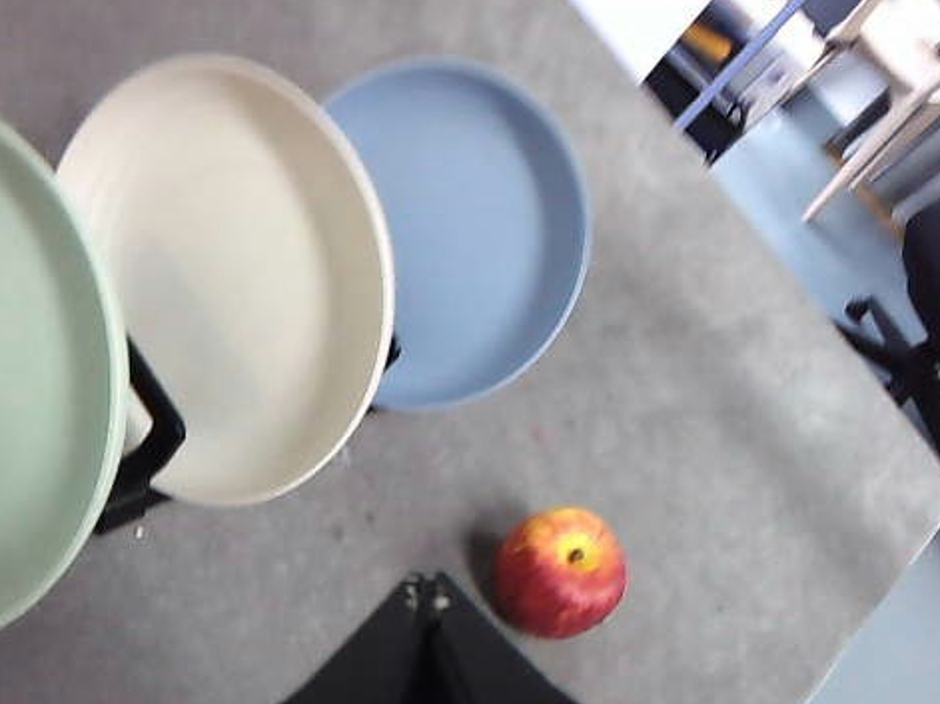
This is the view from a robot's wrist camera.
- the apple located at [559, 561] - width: 0.072 m
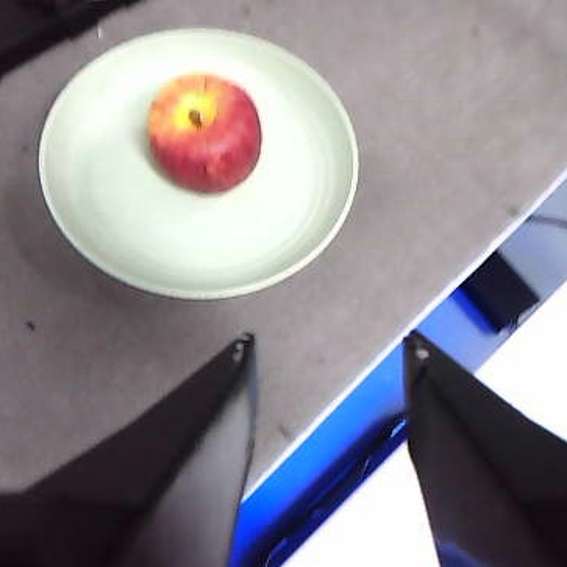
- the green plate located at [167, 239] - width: 0.199 m
